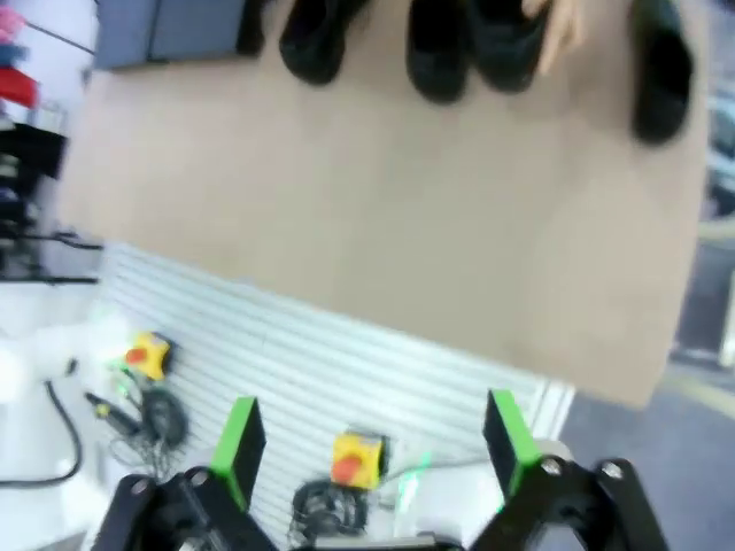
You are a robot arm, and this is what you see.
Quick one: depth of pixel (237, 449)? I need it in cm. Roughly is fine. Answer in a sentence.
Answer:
That's 12 centimeters.
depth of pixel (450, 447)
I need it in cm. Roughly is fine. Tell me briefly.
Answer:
Somewhere near 64 centimeters.
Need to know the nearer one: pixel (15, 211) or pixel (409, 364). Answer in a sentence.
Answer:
It looks like pixel (409, 364) is nearer.
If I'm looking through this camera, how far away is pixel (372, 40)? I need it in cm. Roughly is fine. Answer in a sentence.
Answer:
That's 53 centimeters.
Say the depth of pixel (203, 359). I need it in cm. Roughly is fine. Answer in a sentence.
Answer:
It's about 80 centimeters away.
